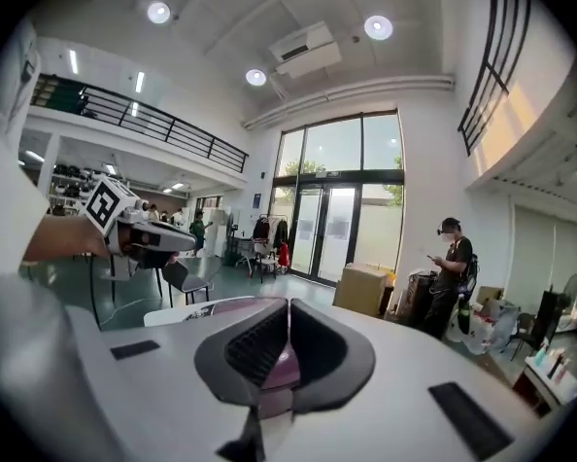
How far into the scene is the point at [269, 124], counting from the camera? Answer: Approx. 4.39 m.
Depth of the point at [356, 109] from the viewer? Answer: Approx. 2.99 m.
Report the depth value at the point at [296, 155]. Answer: Approx. 4.15 m.
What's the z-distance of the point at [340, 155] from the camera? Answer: Approx. 3.38 m.
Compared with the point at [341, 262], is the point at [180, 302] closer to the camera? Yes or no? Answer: Yes.
